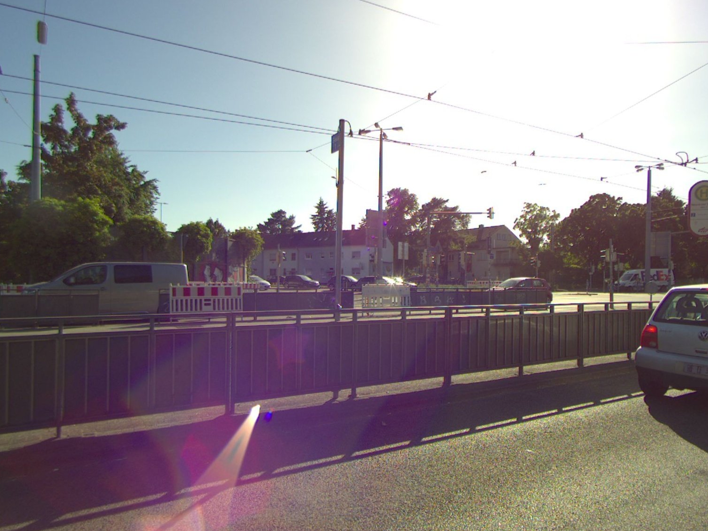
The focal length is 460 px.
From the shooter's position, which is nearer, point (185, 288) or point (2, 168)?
point (185, 288)

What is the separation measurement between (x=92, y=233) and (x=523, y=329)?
19.6 metres

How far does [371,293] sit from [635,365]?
11292 mm

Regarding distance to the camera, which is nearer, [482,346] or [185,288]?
[482,346]

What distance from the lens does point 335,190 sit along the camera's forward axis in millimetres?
5084

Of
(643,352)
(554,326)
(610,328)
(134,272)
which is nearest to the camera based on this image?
(643,352)

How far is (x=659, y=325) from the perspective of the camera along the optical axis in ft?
18.7

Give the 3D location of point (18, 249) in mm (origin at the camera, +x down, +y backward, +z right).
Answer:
(-661, -19172, -14034)

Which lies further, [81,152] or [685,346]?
[81,152]

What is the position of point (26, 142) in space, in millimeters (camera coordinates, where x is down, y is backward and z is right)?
(-4960, -19358, -13796)

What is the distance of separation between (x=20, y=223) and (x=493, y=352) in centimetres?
1997

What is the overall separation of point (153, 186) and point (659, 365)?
52757mm

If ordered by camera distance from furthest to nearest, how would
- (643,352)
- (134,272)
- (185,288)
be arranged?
(134,272) > (185,288) > (643,352)

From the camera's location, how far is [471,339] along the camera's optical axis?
20.4 feet

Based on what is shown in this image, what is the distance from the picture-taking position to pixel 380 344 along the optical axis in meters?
5.41

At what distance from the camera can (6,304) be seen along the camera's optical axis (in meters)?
11.1

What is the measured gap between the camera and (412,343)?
224 inches

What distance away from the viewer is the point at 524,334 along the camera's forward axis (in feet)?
22.3

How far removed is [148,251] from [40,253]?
4.52m

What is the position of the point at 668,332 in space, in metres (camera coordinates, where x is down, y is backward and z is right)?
(0.78, -5.61, 3.80)

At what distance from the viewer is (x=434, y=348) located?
5889 mm

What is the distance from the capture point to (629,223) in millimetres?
64343

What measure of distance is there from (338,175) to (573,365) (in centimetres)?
473
